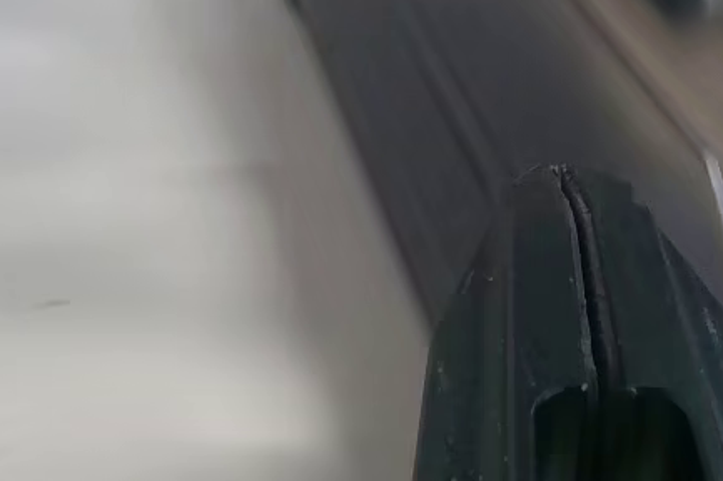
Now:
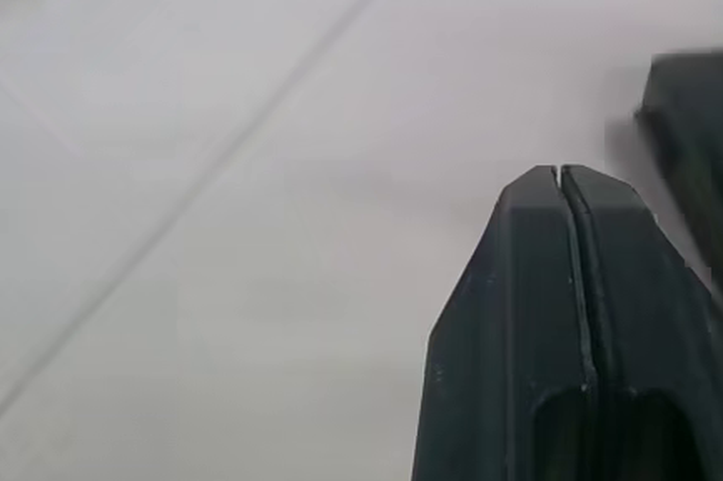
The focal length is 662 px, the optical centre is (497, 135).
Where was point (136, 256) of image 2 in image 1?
out of view
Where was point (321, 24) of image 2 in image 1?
out of view
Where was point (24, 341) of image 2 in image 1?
out of view
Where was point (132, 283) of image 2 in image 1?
out of view
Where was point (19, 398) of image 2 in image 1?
out of view
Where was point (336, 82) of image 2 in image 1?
out of view
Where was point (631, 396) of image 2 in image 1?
on the gripper
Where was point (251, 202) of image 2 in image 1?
out of view
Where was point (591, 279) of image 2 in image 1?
on the gripper
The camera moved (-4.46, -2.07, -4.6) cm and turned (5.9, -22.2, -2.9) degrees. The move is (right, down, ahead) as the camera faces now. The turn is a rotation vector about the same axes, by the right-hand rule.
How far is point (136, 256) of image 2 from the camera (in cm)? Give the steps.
Match in image 1: out of view, so can't triangulate
Depth by eye ≈ 22.0 cm
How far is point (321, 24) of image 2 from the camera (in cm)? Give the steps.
Match in image 1: out of view, so can't triangulate
Depth by eye ≈ 32.6 cm
